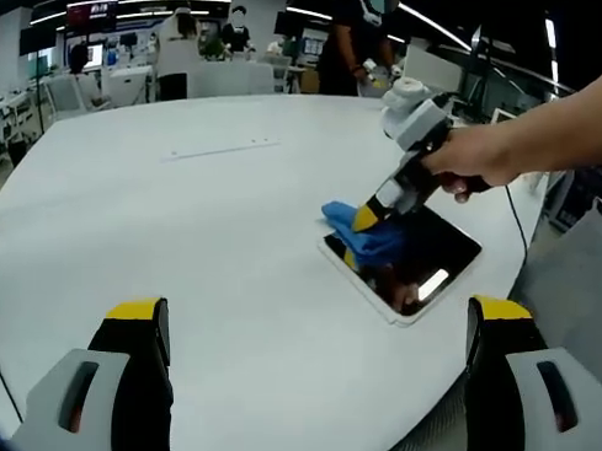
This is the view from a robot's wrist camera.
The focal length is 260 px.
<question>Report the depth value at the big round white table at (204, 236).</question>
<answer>~34.6 centimeters</answer>
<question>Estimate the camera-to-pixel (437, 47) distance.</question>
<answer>~389.8 centimeters</answer>
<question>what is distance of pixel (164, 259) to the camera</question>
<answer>~29.9 centimeters</answer>
